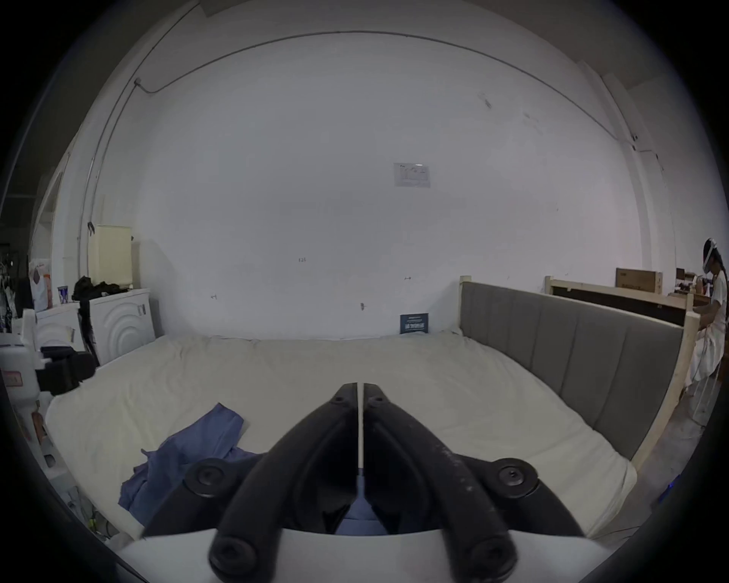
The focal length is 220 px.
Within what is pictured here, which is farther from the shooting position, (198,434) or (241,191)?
(241,191)

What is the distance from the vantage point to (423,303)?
4.184 ft

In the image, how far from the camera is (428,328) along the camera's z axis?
4.240 feet

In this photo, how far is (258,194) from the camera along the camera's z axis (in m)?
1.151

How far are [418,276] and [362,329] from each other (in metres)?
0.460

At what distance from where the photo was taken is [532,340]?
1.874 ft

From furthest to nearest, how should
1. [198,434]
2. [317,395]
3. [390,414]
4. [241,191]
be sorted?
[241,191]
[317,395]
[198,434]
[390,414]

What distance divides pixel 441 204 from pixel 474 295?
597 millimetres

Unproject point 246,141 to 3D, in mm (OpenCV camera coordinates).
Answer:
(-805, -1026, 1091)

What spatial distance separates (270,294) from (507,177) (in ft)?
5.960

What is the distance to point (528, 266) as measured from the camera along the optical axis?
50.56 inches

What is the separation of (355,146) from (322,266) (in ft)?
2.563

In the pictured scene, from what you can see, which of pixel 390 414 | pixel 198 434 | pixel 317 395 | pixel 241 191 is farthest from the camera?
pixel 241 191

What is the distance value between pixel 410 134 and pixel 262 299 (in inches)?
55.74

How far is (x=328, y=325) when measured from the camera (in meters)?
1.261

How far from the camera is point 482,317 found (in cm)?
93.2

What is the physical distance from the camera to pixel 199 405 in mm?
492

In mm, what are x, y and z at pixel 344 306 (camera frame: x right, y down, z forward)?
(-115, 81, 1254)

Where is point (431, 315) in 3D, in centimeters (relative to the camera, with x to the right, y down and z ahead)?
(41.5, 14.2, 128.5)

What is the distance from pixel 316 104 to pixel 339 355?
1595 millimetres

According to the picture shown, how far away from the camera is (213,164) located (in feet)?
3.591

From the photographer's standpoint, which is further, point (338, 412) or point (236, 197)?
point (236, 197)

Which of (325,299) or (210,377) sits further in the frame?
(325,299)
